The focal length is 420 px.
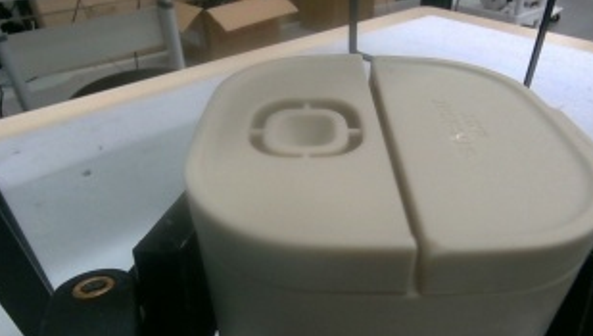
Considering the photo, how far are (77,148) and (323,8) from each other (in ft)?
8.592

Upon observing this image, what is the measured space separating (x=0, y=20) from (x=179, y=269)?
1.705 m

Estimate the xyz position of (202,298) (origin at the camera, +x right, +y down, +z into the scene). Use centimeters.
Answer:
(-1.7, 2.3, 7.4)

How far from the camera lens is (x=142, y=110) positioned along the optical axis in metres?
0.362

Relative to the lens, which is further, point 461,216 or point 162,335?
point 162,335

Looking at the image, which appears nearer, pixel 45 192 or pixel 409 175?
pixel 409 175

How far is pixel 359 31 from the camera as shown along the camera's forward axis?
538 mm

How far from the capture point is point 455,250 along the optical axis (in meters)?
0.038

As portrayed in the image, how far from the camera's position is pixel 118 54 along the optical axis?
1682 millimetres

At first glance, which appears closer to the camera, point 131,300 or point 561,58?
point 131,300

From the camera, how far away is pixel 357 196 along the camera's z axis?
4.4 cm

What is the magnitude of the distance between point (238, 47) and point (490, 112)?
2.293 m

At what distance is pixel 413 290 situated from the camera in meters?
0.042

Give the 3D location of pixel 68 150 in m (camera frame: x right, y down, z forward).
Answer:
(-0.164, -0.012, 0.311)

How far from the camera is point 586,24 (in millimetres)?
2882

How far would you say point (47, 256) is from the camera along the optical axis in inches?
8.81

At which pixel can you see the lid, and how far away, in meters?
[396,160], 0.050 meters

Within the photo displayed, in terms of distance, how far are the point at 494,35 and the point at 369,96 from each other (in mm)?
548
